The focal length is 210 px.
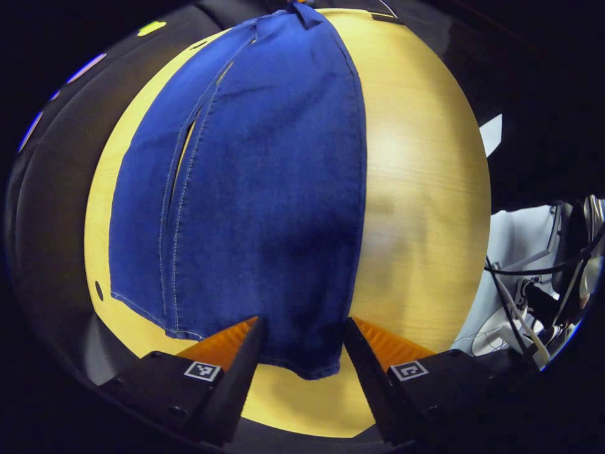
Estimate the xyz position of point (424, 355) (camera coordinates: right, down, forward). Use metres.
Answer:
(0.068, 0.081, 0.074)

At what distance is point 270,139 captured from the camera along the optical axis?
159 millimetres

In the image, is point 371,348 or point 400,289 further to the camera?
point 400,289

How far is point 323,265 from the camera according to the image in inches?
5.69

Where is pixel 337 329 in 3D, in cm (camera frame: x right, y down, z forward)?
(2.7, 9.0, 13.6)

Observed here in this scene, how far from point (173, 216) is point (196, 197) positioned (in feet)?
0.121

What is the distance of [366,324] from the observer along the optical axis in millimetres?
124

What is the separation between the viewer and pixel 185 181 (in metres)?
0.174

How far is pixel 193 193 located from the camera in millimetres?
170

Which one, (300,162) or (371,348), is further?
(300,162)

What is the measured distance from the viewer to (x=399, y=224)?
0.134 m

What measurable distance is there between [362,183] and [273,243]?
0.084 m

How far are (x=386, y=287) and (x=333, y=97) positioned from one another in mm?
193

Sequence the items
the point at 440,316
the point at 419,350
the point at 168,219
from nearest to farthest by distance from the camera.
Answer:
1. the point at 419,350
2. the point at 440,316
3. the point at 168,219

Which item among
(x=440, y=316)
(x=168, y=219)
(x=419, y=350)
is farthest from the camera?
(x=168, y=219)

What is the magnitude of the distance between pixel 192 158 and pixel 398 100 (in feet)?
0.696

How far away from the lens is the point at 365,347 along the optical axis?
95 millimetres

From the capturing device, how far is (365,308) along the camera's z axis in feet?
0.445

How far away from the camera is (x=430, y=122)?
129 mm

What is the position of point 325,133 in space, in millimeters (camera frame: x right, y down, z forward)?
(19, -88, 149)

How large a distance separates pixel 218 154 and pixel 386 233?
165 millimetres

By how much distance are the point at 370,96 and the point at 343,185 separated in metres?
0.109

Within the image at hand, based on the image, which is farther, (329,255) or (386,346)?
(329,255)
